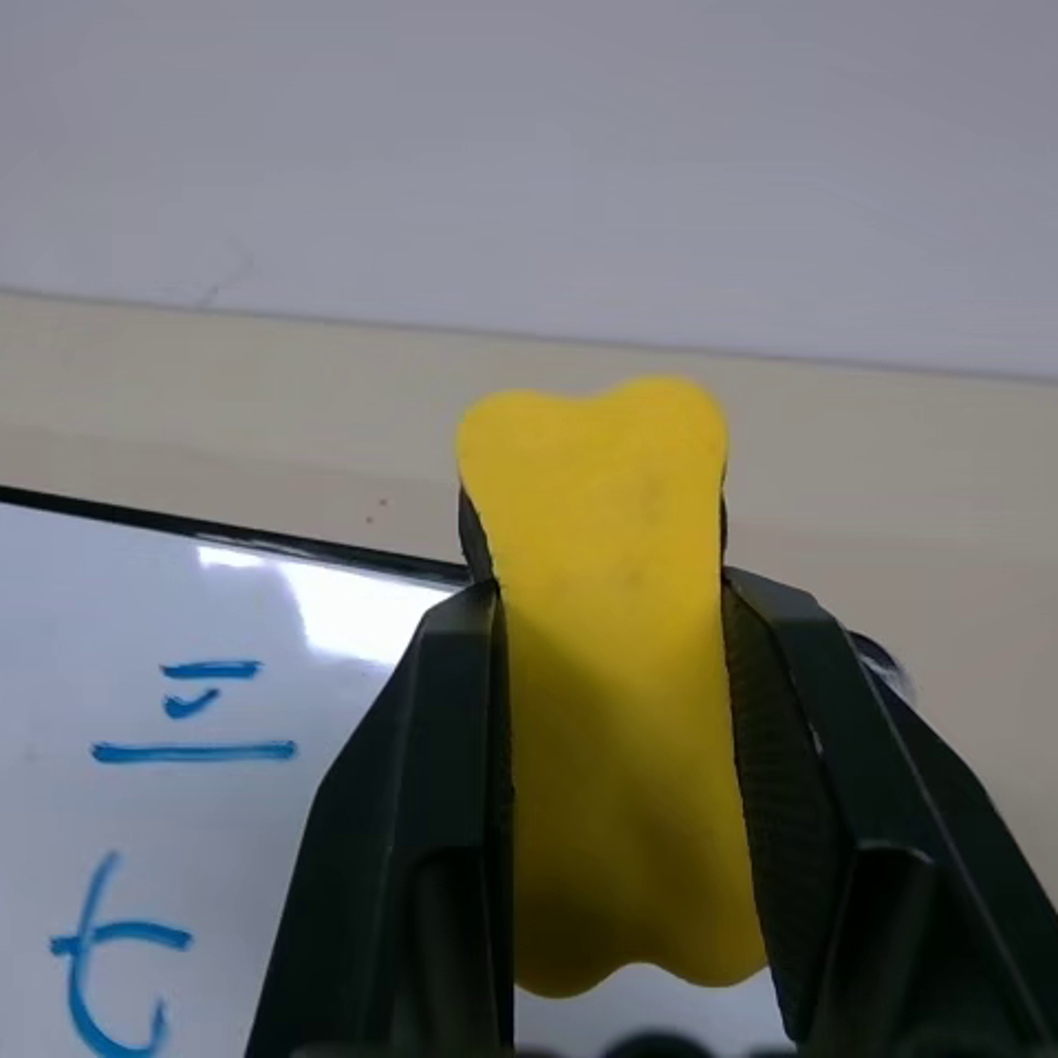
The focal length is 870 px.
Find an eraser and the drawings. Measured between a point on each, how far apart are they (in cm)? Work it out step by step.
Eraser: at (613, 664), depth ≈ 9.2 cm
Drawings: at (100, 935), depth ≈ 18.6 cm
Gap across the image ≈ 12.5 cm
Depth gap = 18.6 - 9.2 = 9.4 cm
Total distance = sqrt(gap across the image^2 + depth gap^2) = sqrt(12.5^2 + 9.4^2) = 15.6 cm
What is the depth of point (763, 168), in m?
0.411
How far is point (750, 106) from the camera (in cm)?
39.1
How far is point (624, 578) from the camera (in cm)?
9.4
